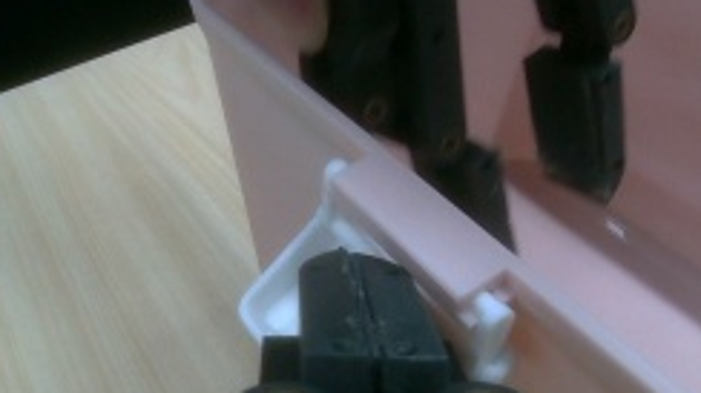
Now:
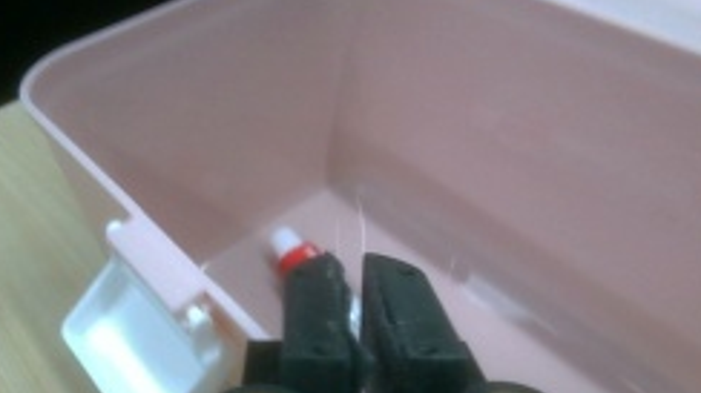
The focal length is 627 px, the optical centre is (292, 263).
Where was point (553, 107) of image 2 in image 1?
out of view
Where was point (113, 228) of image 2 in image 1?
[337, 168]
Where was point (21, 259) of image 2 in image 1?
[129, 215]
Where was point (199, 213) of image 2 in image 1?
hidden
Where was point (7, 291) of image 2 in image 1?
[112, 249]
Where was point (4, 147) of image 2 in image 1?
[115, 92]
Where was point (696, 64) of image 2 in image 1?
out of view
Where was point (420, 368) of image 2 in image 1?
on the gripper
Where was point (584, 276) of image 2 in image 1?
out of view
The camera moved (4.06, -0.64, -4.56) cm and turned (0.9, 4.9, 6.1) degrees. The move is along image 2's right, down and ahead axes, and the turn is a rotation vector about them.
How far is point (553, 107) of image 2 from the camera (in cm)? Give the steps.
Same point in image 1: out of view, so can't triangulate
Depth ≈ 23.1 cm
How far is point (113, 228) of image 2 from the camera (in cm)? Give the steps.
Same point in image 1: (337, 168)
Lens distortion: small
Without the rotation = (337, 168) rotated by (-0.9, -4.9, -6.1) degrees = (274, 177)
Disparity in x = 274 - 113 = 161 px
Pixels from centre = 274 - 292 = -18 px
Depth = (focal length × move right - pixels from centre × move ahead) / disparity = (627 × 4.06 - (-18) × (-4.56)) / 161 = (2545.62 - 82.08) / 161 = 2463.54 / 161 = 15.3 cm
